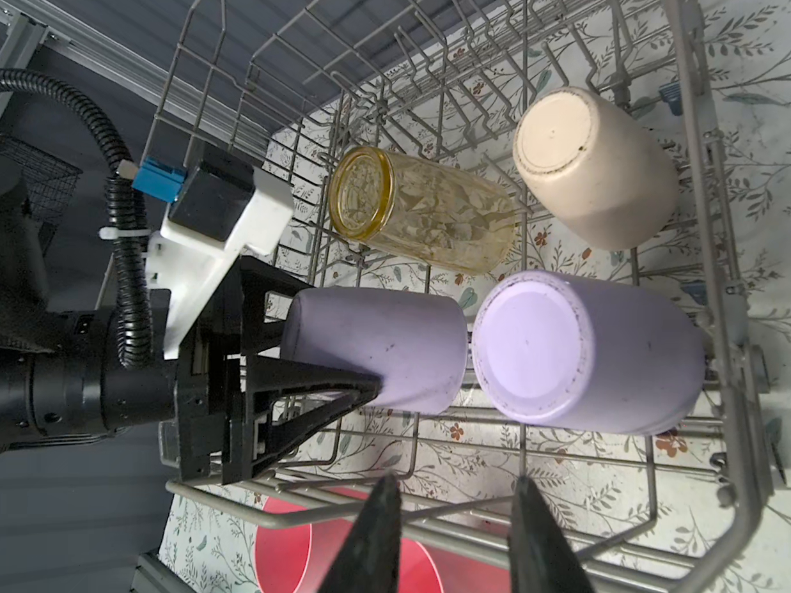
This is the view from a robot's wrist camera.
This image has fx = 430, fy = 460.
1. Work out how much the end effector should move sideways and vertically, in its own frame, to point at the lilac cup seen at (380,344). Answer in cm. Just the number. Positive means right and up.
[-4.2, -7.4]
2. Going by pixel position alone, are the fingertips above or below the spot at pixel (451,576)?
above
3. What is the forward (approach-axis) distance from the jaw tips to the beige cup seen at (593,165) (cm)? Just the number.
15.8
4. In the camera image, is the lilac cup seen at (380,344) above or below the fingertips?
above
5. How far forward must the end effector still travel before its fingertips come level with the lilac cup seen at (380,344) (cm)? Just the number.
14.6
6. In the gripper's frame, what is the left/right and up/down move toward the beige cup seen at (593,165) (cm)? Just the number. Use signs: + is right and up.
[+7.5, +2.5]
